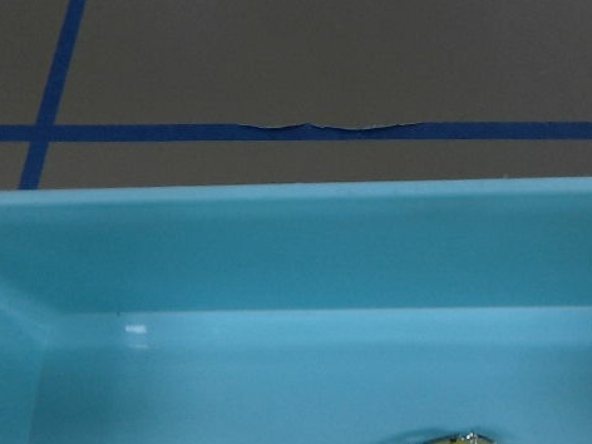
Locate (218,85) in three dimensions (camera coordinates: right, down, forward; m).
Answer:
(-0.041, -0.073, 0.309)

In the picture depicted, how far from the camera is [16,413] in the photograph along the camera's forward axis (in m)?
0.24

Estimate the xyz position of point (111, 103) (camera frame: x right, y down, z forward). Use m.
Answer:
(-0.098, -0.063, 0.312)

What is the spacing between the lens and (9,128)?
313mm

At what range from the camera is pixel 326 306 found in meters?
0.25

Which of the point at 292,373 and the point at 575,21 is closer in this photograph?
the point at 292,373

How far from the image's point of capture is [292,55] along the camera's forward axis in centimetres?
31.2

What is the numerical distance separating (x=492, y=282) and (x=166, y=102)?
0.19 m

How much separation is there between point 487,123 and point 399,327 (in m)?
0.11

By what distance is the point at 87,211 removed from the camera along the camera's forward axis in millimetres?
175

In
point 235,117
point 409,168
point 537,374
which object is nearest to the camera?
point 537,374

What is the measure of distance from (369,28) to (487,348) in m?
0.18

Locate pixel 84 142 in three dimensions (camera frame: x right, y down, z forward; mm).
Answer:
(-108, -41, 305)

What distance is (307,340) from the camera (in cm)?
25.0

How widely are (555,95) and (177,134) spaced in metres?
0.20

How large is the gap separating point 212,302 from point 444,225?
0.11m

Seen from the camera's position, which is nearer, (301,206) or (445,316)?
(301,206)

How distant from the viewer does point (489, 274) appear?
0.694ft

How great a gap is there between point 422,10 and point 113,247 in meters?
0.22

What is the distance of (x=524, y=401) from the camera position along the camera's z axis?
0.23m

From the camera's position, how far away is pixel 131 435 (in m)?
0.24

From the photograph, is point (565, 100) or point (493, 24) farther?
point (493, 24)

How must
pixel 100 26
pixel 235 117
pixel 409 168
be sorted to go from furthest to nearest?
pixel 100 26 > pixel 235 117 > pixel 409 168
